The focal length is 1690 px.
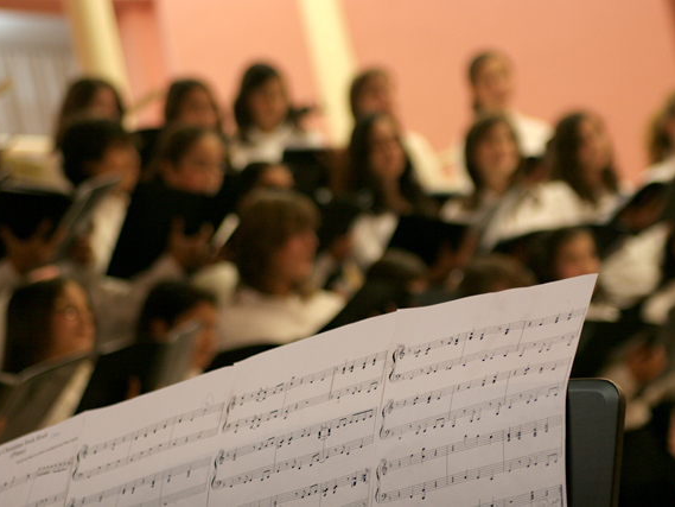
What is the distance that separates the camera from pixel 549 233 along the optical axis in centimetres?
459

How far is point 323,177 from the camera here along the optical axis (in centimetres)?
525

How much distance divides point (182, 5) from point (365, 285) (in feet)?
22.8

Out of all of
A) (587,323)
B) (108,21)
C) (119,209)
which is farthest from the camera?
(108,21)

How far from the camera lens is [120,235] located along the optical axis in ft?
12.3

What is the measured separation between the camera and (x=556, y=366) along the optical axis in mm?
1316

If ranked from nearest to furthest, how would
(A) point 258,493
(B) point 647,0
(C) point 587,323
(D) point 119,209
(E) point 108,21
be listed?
(A) point 258,493 → (C) point 587,323 → (D) point 119,209 → (E) point 108,21 → (B) point 647,0

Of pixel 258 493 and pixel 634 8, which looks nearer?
pixel 258 493

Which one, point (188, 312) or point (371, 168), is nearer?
point (188, 312)

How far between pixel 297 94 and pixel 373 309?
7.07 m

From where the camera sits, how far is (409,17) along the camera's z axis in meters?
10.5

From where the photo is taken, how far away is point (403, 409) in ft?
4.38

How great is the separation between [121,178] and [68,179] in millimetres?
765

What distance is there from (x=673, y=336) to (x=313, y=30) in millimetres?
5864

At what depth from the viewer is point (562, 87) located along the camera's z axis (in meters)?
10.0

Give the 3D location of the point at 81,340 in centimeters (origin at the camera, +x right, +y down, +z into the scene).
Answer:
(-52, 18, 344)

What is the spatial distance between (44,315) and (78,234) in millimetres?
501

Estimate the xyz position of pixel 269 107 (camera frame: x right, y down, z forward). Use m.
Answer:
(-0.22, -0.48, 5.53)

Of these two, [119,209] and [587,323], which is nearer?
[587,323]

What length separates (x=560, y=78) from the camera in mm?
10047

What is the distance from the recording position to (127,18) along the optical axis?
1071 cm

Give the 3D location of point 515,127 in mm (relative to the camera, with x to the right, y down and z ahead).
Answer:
(632, -447, 6000)

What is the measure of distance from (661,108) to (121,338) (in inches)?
113
